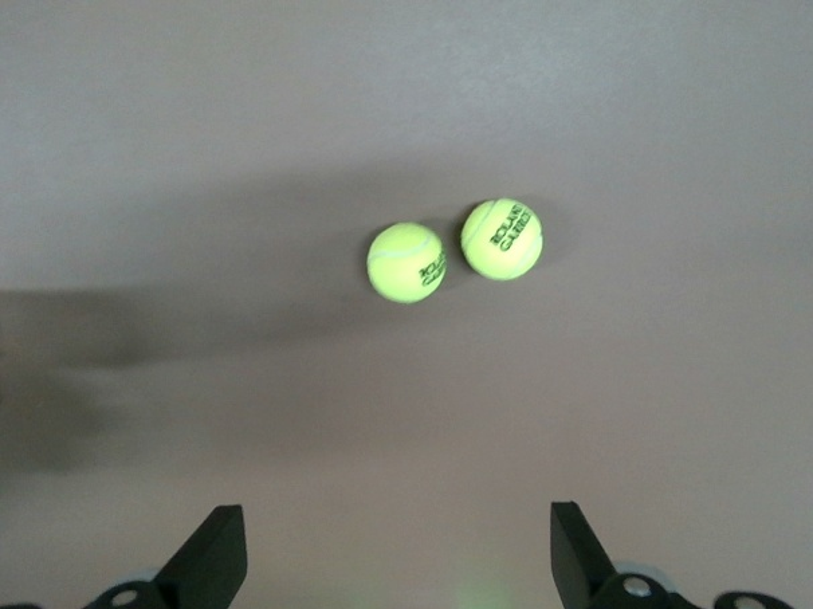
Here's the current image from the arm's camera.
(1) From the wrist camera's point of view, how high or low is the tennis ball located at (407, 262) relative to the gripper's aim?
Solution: Up 7.9cm
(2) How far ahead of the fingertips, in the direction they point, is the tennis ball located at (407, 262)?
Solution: 27.5cm
